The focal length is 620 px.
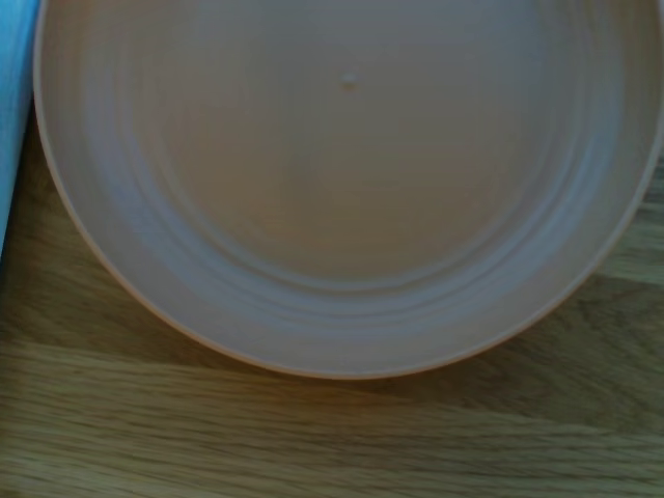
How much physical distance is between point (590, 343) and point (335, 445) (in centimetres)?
9.7

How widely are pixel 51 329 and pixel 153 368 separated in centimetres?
4.1

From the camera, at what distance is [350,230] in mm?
227

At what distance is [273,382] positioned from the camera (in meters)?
0.228

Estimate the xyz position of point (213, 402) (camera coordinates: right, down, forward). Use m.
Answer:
(-0.047, 0.055, 0.228)

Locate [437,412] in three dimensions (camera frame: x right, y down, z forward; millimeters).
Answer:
(34, 57, 221)

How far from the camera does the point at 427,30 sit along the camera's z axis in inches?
8.98

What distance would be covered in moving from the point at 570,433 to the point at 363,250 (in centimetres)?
9.6

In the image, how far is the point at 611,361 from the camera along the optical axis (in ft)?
0.718

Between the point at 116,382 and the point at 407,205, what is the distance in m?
0.125

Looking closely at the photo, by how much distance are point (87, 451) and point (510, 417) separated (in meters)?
0.153

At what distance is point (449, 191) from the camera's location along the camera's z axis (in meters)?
0.226

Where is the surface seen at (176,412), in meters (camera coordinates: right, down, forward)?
(-0.060, 0.059, 0.229)

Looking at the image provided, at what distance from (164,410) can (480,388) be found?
11.5 cm

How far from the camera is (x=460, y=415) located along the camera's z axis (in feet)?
0.724

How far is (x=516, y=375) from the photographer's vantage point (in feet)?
0.722

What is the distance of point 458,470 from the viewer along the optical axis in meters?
0.219

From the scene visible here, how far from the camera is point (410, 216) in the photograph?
226 mm
